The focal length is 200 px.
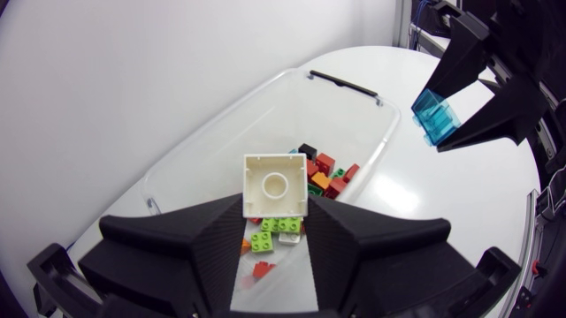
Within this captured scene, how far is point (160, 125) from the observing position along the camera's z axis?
0.437 meters

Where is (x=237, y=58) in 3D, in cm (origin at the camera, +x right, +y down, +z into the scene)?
(-10.0, -23.0, 49.9)

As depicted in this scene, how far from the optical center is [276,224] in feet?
0.950

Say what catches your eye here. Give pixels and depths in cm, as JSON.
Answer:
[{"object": "black handle", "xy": [345, 84], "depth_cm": 24.6}, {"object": "white brick", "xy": [275, 185], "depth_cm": 9.4}]

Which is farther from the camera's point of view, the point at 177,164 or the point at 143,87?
the point at 143,87

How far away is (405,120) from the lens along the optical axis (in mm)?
419

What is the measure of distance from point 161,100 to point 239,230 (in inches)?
16.90

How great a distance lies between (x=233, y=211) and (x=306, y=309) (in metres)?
0.261

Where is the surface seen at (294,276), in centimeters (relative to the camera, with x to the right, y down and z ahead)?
(2.9, 20.2, 25.5)

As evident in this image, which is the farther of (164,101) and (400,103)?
(400,103)

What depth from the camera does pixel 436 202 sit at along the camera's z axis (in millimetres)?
274

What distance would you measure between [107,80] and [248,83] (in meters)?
0.387

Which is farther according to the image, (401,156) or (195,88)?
(195,88)

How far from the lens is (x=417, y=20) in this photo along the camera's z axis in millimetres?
831

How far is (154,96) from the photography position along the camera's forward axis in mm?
391

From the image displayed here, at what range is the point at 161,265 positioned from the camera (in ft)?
0.112

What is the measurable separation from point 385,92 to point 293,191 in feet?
1.770

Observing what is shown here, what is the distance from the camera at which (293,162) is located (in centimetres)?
10.5
